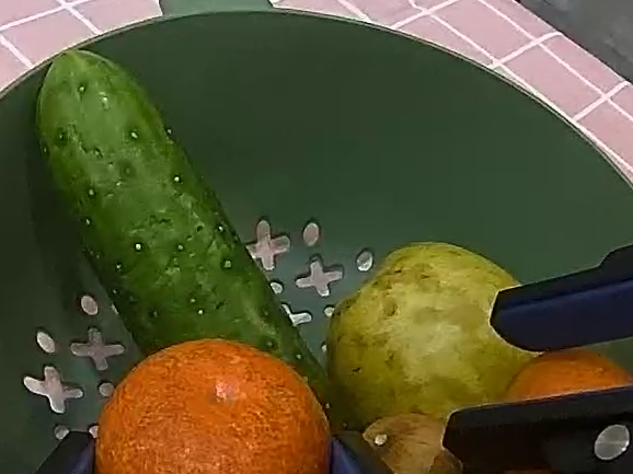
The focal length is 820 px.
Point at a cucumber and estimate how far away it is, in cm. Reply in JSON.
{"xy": [158, 216], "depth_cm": 19.3}
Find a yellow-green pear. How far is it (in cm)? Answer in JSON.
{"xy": [410, 325], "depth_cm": 20.2}
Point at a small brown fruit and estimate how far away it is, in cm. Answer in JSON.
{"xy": [410, 441], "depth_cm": 18.2}
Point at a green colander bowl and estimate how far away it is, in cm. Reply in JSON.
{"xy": [327, 41], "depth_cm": 24.1}
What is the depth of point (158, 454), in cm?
14.3
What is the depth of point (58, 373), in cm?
23.6
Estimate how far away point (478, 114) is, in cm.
23.8
